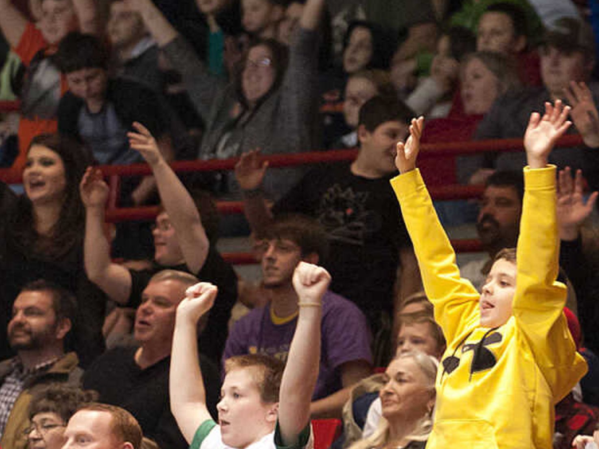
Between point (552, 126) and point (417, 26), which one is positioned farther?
point (417, 26)

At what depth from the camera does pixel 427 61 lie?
2071 cm

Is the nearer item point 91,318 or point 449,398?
point 449,398

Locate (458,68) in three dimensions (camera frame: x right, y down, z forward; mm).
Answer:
(722, -709, 20186)

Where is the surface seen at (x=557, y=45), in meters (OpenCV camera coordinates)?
(1.12, -0.78, 19.29)

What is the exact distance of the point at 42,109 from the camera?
826 inches

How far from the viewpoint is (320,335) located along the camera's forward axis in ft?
47.1

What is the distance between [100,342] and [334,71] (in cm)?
407

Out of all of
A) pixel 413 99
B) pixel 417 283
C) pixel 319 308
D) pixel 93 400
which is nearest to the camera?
pixel 319 308

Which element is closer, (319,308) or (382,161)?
(319,308)

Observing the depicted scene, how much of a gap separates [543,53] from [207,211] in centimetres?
239

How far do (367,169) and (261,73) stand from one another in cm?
242

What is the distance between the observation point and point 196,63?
20.9 m

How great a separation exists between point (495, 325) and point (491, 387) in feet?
1.02

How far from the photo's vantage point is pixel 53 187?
17844mm

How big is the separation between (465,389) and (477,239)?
5408 millimetres

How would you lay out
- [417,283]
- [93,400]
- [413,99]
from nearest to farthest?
[93,400]
[417,283]
[413,99]

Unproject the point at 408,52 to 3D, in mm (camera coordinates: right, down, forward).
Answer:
(508, -806, 20760)

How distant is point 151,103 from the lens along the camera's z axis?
19.9m

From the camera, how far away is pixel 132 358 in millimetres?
16595

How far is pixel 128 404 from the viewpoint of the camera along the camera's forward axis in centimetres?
1612

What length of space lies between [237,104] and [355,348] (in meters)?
3.94

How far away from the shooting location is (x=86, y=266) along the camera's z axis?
17.4 m
